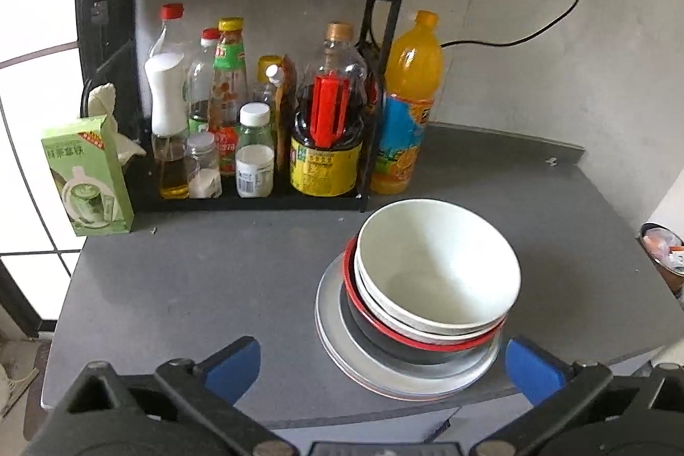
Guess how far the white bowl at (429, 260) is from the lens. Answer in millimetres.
421
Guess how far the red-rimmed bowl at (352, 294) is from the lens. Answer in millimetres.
338
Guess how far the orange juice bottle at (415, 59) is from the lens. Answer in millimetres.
464
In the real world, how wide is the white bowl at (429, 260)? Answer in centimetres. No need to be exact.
16
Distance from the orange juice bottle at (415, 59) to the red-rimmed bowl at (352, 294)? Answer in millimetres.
327
